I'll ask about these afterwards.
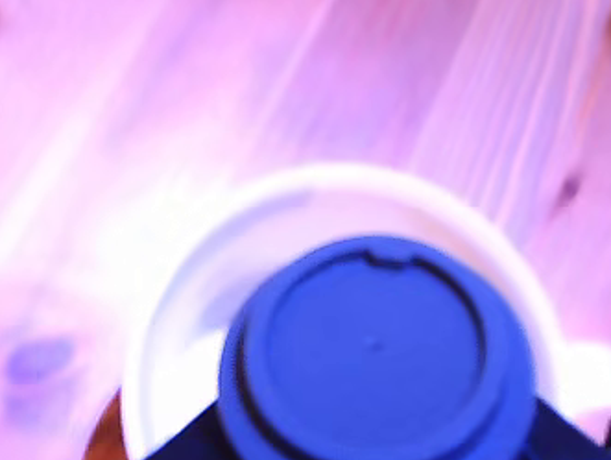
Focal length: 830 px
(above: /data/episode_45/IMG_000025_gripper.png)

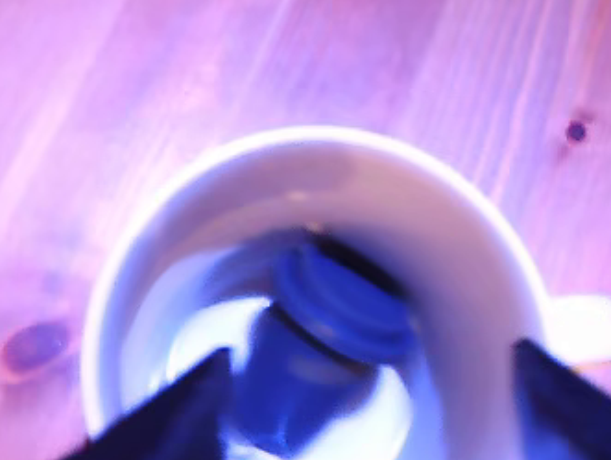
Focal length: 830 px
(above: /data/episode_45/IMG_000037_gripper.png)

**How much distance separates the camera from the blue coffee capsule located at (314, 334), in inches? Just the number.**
7.5

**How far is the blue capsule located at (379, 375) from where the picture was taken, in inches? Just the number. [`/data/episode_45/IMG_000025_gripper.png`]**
3.5

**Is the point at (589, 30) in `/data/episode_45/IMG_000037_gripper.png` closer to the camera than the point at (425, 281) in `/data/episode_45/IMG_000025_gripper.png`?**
No.

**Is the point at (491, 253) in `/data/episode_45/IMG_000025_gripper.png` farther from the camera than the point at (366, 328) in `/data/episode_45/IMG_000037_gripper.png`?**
No.

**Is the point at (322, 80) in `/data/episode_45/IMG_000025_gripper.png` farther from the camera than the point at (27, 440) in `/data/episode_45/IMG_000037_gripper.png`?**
Yes.

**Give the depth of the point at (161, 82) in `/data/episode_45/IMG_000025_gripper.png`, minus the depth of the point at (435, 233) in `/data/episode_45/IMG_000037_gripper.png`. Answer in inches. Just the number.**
3.2

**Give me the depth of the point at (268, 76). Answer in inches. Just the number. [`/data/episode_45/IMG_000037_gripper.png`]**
9.7

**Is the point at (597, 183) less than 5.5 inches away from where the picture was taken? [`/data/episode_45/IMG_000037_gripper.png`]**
No.

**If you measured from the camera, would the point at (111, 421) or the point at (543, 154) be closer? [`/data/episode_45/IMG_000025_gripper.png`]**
point at (111, 421)

